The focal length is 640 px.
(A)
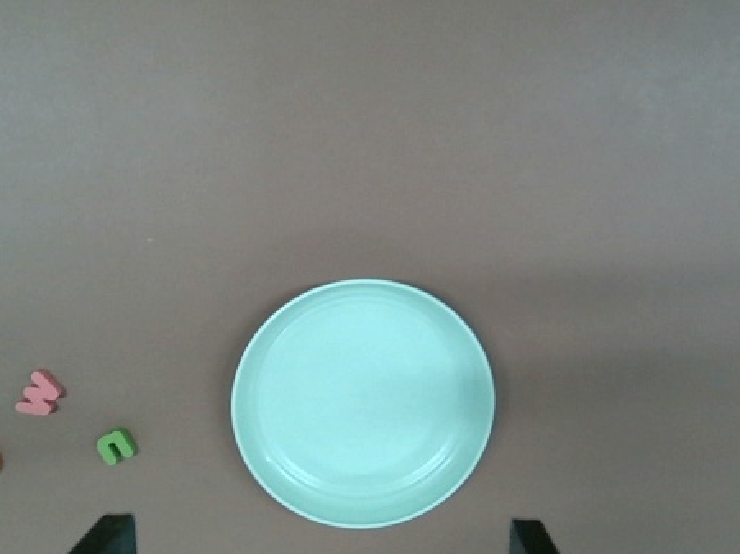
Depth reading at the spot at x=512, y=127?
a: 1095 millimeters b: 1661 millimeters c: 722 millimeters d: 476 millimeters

d

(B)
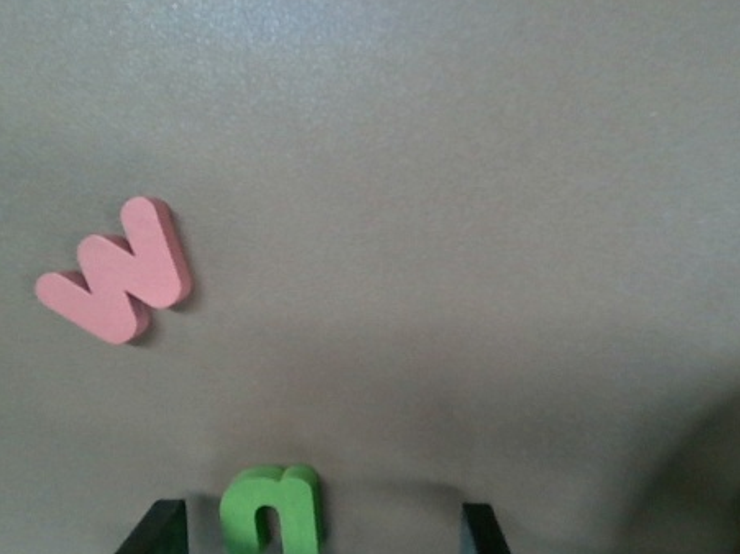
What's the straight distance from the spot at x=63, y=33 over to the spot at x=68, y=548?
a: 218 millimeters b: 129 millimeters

b

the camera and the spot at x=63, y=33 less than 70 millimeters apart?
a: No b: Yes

a

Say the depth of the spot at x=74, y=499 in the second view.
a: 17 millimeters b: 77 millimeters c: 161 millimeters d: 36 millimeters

c

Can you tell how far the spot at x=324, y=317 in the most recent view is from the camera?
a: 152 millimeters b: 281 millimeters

a

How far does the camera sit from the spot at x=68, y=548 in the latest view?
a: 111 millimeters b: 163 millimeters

b

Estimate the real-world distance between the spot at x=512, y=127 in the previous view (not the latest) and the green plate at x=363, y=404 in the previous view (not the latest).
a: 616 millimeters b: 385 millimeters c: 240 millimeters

c

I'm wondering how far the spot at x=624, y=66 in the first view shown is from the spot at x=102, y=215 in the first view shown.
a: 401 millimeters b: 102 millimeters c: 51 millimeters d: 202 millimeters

a

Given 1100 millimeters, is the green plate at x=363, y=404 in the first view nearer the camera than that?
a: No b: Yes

b

